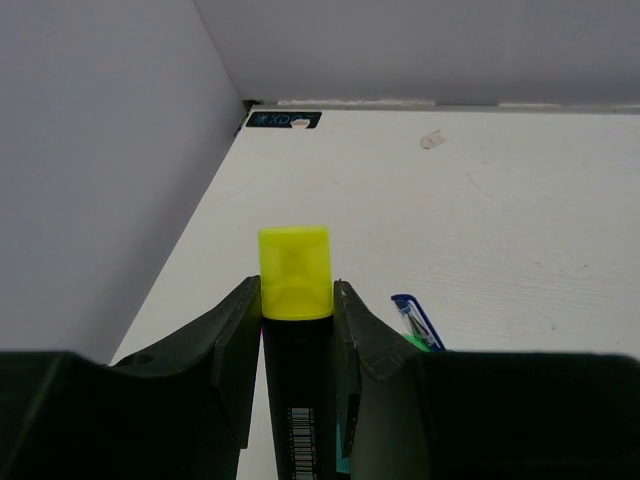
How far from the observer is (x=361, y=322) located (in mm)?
100

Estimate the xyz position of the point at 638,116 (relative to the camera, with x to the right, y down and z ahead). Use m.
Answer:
(0.343, -0.134, 0.408)

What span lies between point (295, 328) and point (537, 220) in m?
0.331

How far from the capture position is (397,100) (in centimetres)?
53.3

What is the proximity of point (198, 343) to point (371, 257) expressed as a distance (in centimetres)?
32.0

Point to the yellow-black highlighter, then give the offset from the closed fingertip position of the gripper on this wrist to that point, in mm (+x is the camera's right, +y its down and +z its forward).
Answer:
(294, 271), offset (0, -8, -22)

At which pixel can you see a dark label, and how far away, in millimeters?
(285,120), 553 millimeters

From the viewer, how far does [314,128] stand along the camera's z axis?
528mm

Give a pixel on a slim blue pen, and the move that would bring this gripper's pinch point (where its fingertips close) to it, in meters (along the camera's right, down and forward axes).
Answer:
[416,320], offset (0.097, 0.051, 0.197)

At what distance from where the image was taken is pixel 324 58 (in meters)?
0.515

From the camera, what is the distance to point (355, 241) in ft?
1.344

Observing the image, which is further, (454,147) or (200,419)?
(454,147)

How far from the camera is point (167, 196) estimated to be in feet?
1.643

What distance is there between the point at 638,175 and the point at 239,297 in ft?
1.390

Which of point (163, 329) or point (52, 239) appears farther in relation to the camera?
point (163, 329)

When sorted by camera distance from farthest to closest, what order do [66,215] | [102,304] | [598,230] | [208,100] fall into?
[208,100], [102,304], [66,215], [598,230]

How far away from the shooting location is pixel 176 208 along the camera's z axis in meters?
0.513

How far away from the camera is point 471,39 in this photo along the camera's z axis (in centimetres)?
43.4

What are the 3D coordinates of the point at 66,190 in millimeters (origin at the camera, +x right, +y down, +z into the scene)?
(-238, -52, 376)

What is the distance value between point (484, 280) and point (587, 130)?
0.710ft
